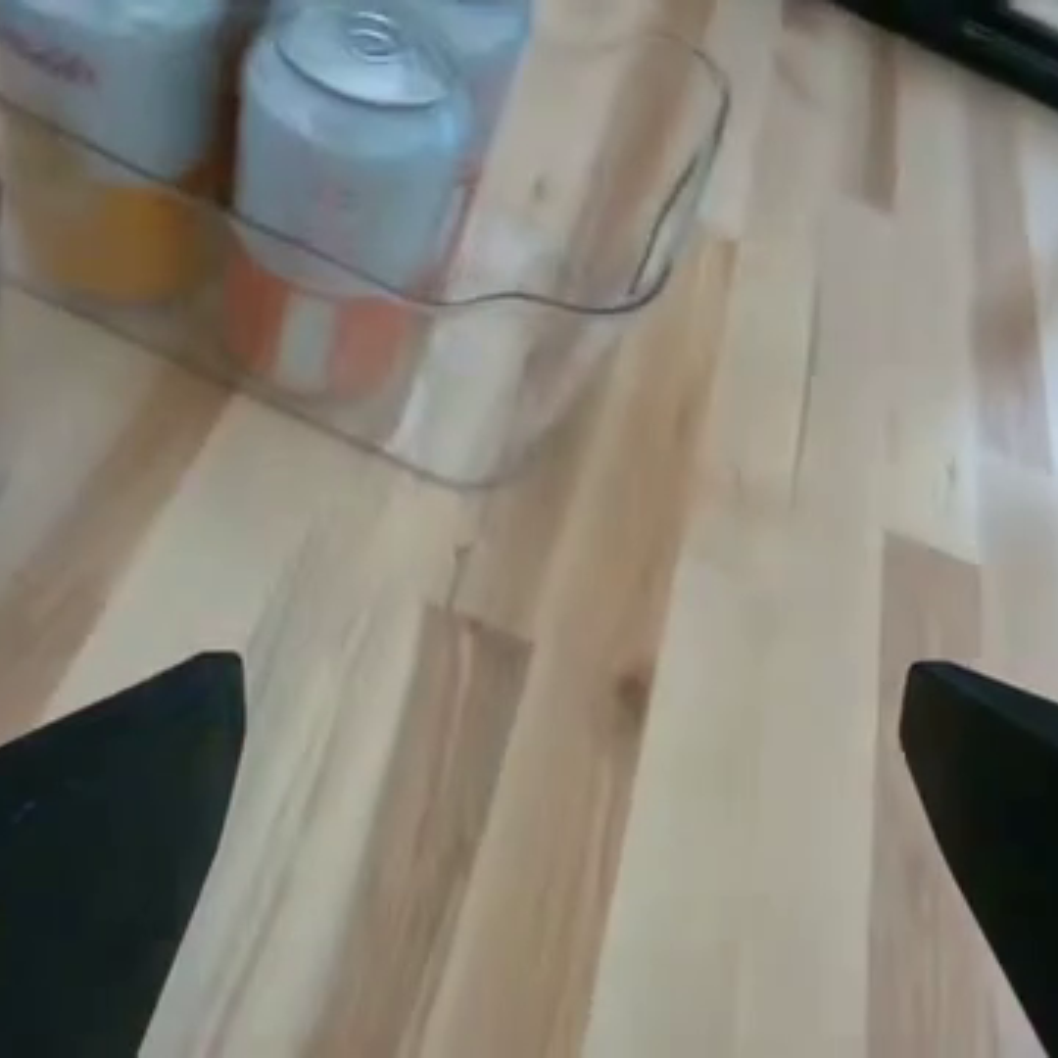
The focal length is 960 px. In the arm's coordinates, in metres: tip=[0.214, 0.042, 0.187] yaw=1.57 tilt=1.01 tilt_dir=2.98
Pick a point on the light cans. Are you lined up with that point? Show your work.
Light cans: pixel (339, 177)
Where the gripper would land if lowered straight down: (367, 1014)
Error right in the picture ≈ -0.038 m
Error up in the picture ≈ 0.194 m
Picture right, in the arm's axes = (cos(yaw), sin(yaw)) = (cos(1.57), sin(1.57)) = (0.001, 1.000)
Picture up, in the arm's axes = (-sin(yaw), cos(yaw)) = (-1.000, 0.001)
Move = error right · picture right + error up · picture up = -0.038 · (0.001, 1.000) + 0.194 · (-1.000, 0.001) = (-0.194, -0.038) m
Target = tip + move = (0.214, 0.042) + (-0.194, -0.038) = (0.020, 0.004) m
Distance to move = √((-0.194)² + (-0.038)²) = 0.198 m
Lined up (within 0.02 m)? 0.198 ≥ 0.02, so no
